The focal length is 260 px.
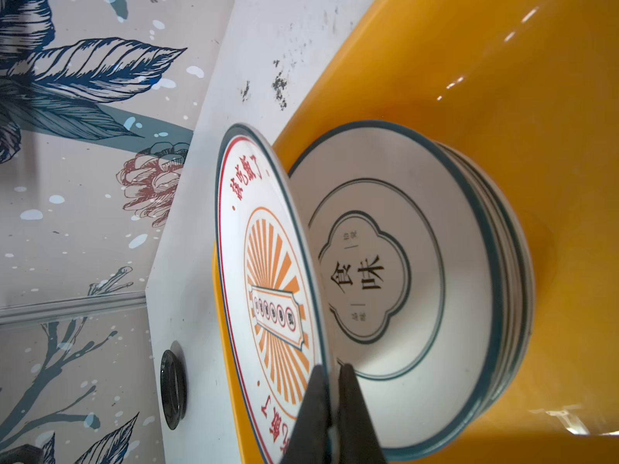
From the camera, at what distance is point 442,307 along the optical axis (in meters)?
0.117

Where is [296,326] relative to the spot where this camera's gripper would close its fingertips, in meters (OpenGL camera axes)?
(-0.014, 0.006, -0.034)

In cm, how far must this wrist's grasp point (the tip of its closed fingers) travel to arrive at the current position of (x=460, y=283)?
6.7

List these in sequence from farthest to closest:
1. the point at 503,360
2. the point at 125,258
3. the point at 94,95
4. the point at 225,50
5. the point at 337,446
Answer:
the point at 125,258 > the point at 94,95 > the point at 225,50 > the point at 503,360 > the point at 337,446

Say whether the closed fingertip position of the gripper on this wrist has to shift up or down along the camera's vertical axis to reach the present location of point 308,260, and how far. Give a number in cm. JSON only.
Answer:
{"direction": "up", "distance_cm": 4.1}

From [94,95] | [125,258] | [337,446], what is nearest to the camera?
[337,446]

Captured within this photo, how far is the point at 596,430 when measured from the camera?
4.33 inches

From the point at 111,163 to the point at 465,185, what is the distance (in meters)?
0.674

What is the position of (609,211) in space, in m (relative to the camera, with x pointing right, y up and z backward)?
(0.138, 0.009, -0.107)

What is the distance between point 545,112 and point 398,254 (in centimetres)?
10.3

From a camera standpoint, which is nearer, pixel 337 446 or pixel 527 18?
pixel 337 446

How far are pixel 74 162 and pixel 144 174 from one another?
0.113 metres

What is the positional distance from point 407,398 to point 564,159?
13.9 cm

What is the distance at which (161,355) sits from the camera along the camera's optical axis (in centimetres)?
74.1

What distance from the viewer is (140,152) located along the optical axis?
1.895 feet

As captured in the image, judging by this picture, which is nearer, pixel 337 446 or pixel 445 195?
pixel 337 446

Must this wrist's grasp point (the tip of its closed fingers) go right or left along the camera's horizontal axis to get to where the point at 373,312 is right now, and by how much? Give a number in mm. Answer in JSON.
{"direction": "right", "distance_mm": 30}

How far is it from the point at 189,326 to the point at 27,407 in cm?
49.9

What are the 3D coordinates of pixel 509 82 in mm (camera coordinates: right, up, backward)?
(113, 79, -136)

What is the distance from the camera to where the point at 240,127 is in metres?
0.136

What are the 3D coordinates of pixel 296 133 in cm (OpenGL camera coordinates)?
(-0.8, 6.4, -18.1)

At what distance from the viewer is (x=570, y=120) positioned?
117 millimetres

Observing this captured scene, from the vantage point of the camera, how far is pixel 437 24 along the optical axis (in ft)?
0.422

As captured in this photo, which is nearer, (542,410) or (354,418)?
(354,418)

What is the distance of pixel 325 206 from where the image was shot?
17.8 centimetres

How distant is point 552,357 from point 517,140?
10.8 cm

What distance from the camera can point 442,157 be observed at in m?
0.114
